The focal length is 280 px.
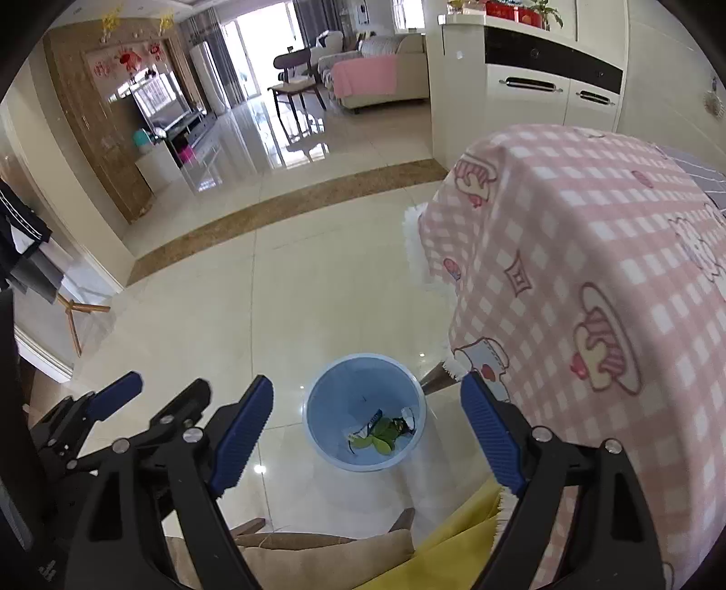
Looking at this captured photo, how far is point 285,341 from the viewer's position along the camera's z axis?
36.18 inches

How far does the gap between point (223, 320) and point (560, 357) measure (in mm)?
1111

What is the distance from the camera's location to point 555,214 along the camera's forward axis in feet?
0.354

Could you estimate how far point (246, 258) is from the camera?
3.929ft

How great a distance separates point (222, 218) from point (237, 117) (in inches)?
120.88

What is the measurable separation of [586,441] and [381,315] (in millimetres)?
832

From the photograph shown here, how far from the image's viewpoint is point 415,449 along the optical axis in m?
0.678

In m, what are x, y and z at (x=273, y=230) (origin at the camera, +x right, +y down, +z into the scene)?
(-0.448, -0.359, 1.281)

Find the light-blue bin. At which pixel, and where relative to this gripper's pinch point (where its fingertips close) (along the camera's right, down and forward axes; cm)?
(327, 390), offset (-8.6, 15.6, 47.4)

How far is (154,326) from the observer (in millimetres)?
1063

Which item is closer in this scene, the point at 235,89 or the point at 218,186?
the point at 218,186

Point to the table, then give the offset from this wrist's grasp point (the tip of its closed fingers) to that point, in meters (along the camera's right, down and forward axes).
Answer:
(590, 253), offset (0.096, -0.058, -0.039)

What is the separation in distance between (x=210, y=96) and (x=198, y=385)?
5.496 metres

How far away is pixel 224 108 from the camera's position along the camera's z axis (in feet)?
11.848

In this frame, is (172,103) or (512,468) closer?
(512,468)

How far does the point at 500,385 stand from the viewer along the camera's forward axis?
0.227m

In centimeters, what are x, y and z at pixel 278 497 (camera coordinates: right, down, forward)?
(-24.9, 55.5, 63.2)

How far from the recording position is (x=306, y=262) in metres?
1.118

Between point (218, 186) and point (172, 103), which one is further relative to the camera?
point (172, 103)
